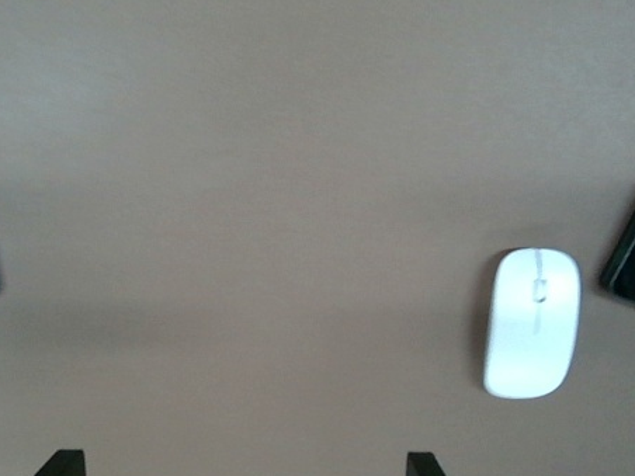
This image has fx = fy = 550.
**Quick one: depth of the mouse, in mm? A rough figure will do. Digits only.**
374

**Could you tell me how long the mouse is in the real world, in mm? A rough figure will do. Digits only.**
110

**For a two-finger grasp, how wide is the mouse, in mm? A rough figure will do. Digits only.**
60

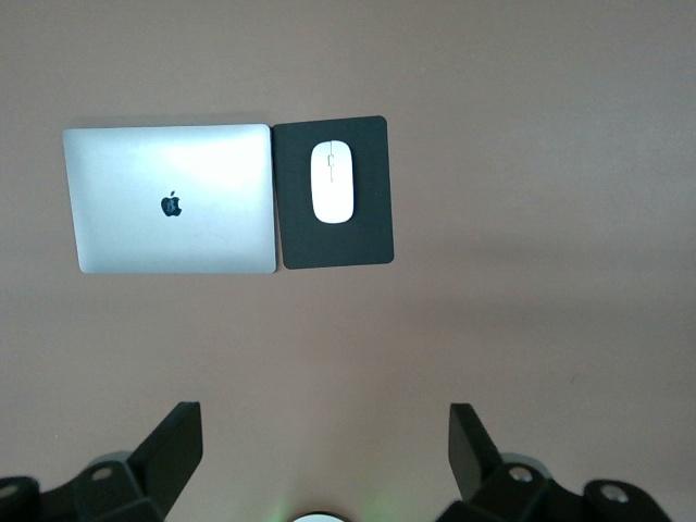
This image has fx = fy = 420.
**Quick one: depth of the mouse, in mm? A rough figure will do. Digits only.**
594

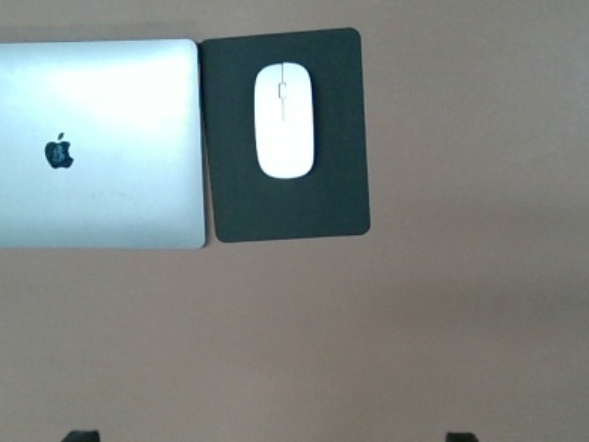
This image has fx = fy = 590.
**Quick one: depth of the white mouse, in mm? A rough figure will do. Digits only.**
589

